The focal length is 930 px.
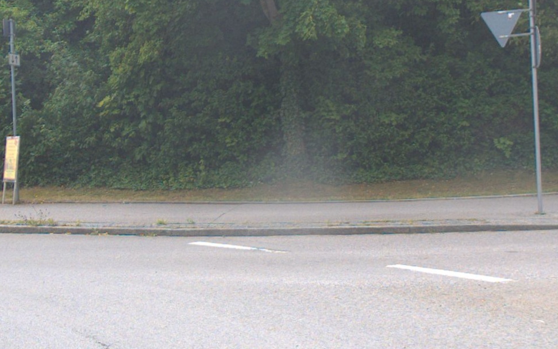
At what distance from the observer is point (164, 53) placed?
17509mm

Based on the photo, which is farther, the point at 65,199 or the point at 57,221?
the point at 65,199

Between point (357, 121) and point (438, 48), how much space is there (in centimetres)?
335

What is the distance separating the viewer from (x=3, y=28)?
1995cm

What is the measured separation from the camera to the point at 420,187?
17.4 metres

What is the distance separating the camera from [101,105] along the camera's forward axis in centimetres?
1834

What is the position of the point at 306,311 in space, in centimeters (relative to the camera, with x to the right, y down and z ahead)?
(21, 101, 732)

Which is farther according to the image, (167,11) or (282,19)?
(167,11)

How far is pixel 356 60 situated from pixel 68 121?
593 centimetres

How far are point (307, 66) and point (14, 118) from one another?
6.33 meters

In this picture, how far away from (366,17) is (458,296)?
10.7m

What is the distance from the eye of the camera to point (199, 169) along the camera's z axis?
18332 millimetres

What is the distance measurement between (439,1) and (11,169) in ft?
29.6

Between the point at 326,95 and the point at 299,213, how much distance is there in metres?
4.20

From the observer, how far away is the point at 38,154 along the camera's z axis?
18.8 metres

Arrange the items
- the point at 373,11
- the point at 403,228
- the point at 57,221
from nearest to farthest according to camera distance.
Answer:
the point at 403,228, the point at 57,221, the point at 373,11

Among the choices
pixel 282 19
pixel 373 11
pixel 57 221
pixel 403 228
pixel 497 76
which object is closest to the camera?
pixel 403 228

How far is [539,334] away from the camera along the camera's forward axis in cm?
657

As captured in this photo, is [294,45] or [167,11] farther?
[167,11]

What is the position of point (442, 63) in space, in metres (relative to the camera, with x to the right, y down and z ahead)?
(3.16, -2.07, 18.31)

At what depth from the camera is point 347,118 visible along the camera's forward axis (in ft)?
58.6

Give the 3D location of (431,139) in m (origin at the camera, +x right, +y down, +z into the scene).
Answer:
(3.05, -0.68, 18.95)

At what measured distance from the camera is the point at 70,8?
20372 mm
